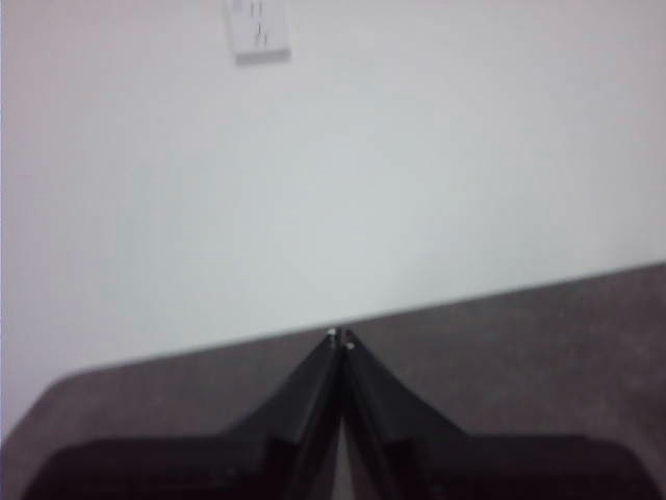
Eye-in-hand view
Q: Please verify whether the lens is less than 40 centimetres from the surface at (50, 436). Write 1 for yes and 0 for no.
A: 0
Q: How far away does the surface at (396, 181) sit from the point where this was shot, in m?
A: Approximately 0.832 metres.
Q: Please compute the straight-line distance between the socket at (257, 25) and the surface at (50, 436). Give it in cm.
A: Estimated: 66.1 centimetres.
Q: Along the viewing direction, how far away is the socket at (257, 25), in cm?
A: Around 73.1 centimetres.
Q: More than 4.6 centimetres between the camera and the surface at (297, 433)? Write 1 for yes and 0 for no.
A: 1
